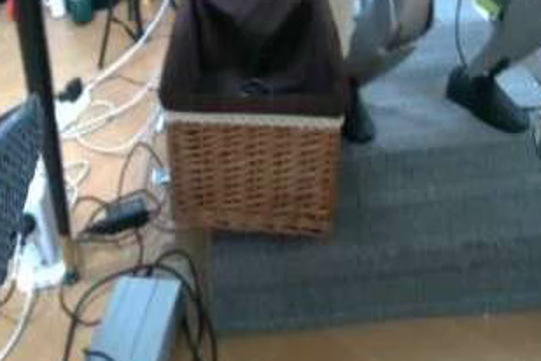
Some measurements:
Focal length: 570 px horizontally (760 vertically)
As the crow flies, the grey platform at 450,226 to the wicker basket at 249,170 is 37.0 cm.
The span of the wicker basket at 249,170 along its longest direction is 29.1 cm.
